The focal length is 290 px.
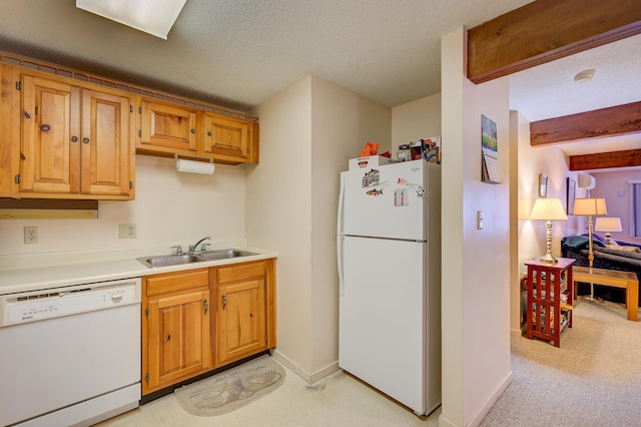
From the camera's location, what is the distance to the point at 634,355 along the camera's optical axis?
8.63ft

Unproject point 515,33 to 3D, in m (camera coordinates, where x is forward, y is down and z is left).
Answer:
(1.56, -0.95, -1.03)

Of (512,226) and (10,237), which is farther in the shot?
(512,226)

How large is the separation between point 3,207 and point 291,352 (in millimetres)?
2274

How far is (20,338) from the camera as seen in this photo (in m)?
1.58

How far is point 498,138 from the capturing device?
2.10 meters

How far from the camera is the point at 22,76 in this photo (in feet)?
5.78

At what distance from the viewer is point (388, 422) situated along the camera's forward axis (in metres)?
1.83

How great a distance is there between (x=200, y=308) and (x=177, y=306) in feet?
0.56

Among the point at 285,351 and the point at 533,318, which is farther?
the point at 533,318

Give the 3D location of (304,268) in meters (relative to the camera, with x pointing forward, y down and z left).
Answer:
(2.33, 0.43, 0.12)

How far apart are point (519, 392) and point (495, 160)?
1.68m

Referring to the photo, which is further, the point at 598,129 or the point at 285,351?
the point at 598,129

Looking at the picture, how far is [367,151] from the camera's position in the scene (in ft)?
7.55

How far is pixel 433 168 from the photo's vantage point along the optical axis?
190 centimetres

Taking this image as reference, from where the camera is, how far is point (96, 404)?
1.77 metres

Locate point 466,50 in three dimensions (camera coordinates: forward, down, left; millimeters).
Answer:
(1715, -951, -851)

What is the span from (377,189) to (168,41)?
5.33 feet

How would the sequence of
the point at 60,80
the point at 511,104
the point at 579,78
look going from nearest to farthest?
1. the point at 60,80
2. the point at 579,78
3. the point at 511,104

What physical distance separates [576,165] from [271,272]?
599 cm

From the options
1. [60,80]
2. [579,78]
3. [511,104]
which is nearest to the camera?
[60,80]

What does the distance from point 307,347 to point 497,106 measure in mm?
2273

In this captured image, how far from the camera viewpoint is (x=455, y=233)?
1.71 meters
